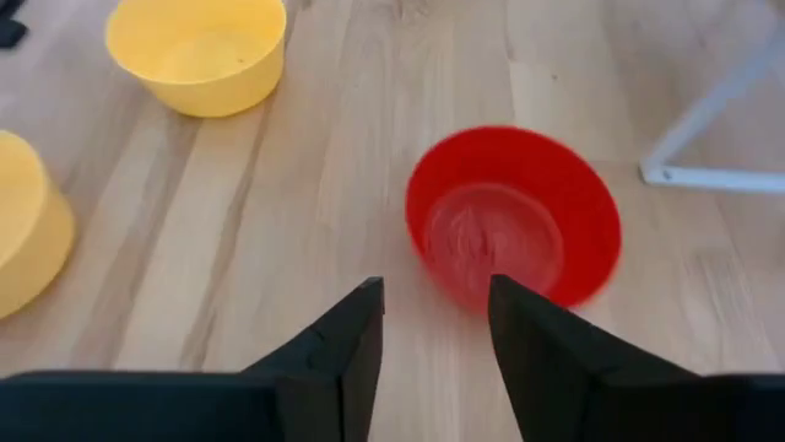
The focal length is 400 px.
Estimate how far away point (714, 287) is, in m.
0.250
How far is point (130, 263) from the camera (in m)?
0.238
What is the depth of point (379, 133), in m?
0.295
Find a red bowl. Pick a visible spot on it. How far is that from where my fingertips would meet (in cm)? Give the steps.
Where the fingertips would meet: at (433, 289), depth ≈ 10.9 cm
Red bowl: at (513, 214), depth ≈ 26.2 cm
Ahead = object depth - fingertip depth = 26.2 - 10.9 = 15.3 cm
Right of the fingertips ≈ 6.8 cm
Down from the fingertips ≈ -2.3 cm
Distance = √(ahead² + right² + down²) = √(15.3² + 6.8² + (-2.3)²) = 16.9 cm
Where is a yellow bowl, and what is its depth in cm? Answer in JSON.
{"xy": [198, 47], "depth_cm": 32.4}
